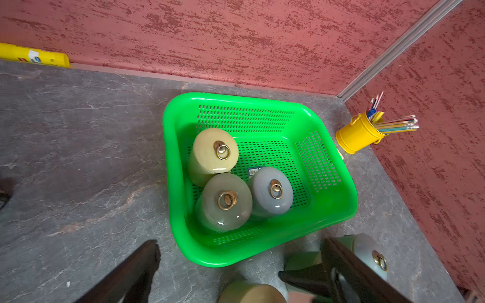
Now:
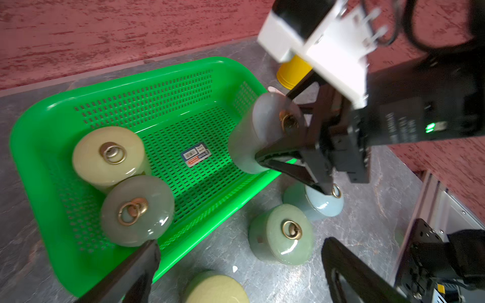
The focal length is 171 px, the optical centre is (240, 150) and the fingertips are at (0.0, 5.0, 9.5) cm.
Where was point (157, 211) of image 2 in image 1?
[242, 208]
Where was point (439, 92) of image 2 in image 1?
out of view
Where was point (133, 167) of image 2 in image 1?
[229, 166]
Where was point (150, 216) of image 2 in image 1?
[237, 209]
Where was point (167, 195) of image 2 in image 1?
[249, 199]
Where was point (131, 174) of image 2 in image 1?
[227, 171]
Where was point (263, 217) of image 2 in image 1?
[301, 256]
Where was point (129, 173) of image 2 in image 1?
[226, 169]
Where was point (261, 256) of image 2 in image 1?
[292, 291]
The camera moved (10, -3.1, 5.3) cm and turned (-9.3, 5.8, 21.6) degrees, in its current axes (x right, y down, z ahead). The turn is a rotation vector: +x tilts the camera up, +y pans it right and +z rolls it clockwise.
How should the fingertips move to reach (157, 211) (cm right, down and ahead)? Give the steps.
Match in image 1: (242, 208)
Lens distortion: small
With the camera's turn undone = (242, 208) rotated by (9.3, -5.8, -21.6) degrees = (241, 178)
Parallax in x = 241 - 157 = 84 px
Pixels from centre = 241 - 240 = 1 px
Depth = (focal length × move right - pixels from centre × move ahead) / parallax = (171 × 10 - 1 × 5.3) / 84 = (1710 - 5.3) / 84 = 1704.7 / 84 = 20.3 cm
Right of the camera ≈ -9.9 cm
Down from the camera ≈ 6.8 cm
From the fingertips = (right, down, depth) - fingertips = (-9.9, 6.8, 20.3) - (0.0, 5.0, 9.5) = (-9.9, 1.8, 10.8) cm
If I closed now, would that point be between the fingertips? no
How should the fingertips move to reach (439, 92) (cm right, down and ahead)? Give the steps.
Match in image 1: out of view, so can't triangulate
Depth ≈ 10.7 cm
Right of the camera ≈ 12.5 cm
Down from the camera ≈ -3.4 cm
From the fingertips = (right, down, depth) - fingertips = (12.5, -3.4, 10.7) - (0.0, 5.0, 9.5) = (12.5, -8.4, 1.2) cm
If I closed now, would that point be between the fingertips? no
